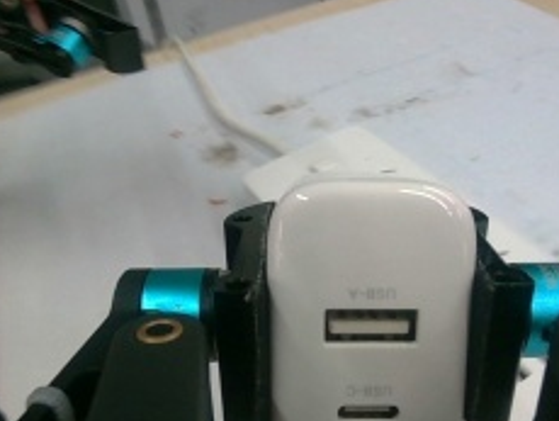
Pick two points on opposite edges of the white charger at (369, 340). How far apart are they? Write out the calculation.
True size ≈ 3.4 cm
Edge pixels: (273, 340), (467, 340)
Size in the image = 467 − 273 = 194 px
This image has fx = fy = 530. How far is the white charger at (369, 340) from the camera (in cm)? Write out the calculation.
Depth = focal length × true size ÷ size in the image = 530 × 3.4 ÷ 194 = 9.3 cm
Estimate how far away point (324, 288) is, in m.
0.090
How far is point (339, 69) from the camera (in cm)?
44.4
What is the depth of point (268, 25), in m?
0.521
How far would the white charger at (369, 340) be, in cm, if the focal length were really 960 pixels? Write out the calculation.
Depth = focal length × true size ÷ size in the image = 960 × 3.4 ÷ 194 = 16.8 cm
